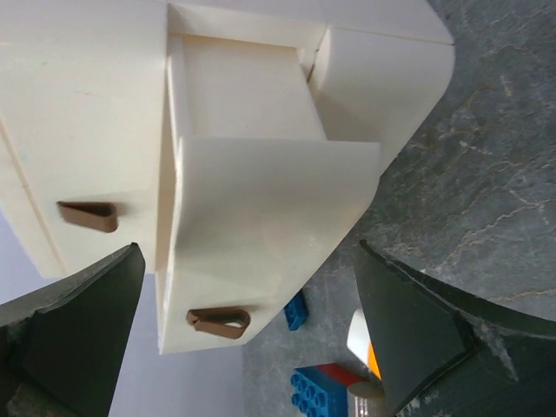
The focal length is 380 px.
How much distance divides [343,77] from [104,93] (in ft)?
0.383

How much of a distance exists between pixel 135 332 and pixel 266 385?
28.0 cm

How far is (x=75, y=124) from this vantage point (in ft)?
0.590

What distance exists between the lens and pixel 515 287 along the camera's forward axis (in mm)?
178

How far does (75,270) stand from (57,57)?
215mm

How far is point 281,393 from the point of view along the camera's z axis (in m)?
0.465

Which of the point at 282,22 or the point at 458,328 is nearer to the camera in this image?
the point at 458,328

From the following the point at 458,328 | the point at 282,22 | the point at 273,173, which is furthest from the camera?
the point at 282,22

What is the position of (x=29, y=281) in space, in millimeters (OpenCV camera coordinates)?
(-422, 124, 607)

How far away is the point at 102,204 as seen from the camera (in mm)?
234

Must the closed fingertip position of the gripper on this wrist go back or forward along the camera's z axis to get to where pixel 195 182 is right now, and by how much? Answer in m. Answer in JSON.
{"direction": "back", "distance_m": 0.025}

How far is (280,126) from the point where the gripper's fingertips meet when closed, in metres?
0.055

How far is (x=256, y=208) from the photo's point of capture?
135 mm

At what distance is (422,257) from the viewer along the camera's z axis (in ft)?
0.770

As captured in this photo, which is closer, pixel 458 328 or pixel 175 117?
pixel 458 328

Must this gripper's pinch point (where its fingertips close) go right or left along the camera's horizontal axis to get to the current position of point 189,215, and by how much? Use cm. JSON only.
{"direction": "left", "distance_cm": 1.9}

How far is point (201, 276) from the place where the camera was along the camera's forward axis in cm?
17.5

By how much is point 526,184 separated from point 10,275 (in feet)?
2.339

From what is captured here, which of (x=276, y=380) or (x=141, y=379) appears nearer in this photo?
(x=276, y=380)

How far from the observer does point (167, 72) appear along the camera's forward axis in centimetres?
16.7

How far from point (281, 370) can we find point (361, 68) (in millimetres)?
386

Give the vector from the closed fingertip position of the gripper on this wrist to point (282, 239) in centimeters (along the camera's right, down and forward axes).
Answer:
(1.4, -0.5, 0.6)

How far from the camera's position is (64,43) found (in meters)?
0.148

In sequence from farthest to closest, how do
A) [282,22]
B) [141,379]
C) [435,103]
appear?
[141,379], [435,103], [282,22]

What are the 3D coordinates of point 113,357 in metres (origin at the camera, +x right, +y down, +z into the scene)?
(-0.052, 0.047, 0.114)

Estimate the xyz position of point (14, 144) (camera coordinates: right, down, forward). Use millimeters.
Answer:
(-135, -33, 182)

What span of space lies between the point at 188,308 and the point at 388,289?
0.132m
